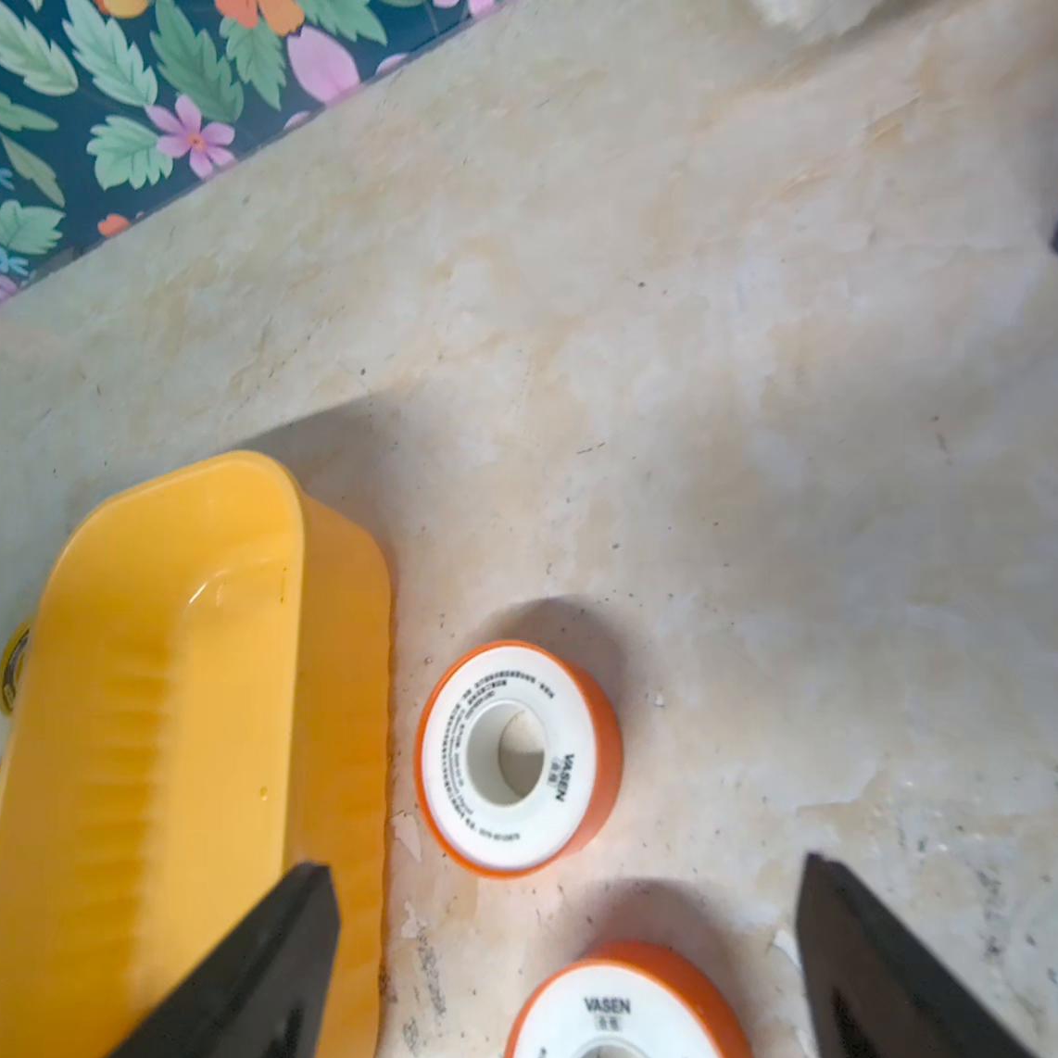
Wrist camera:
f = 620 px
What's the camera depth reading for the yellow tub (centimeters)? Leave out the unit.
30.5

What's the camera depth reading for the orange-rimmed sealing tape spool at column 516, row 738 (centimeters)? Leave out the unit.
23.6

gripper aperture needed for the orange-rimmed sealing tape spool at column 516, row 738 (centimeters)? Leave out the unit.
7.4

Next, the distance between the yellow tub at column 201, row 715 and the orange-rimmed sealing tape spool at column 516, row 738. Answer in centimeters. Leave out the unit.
17.3

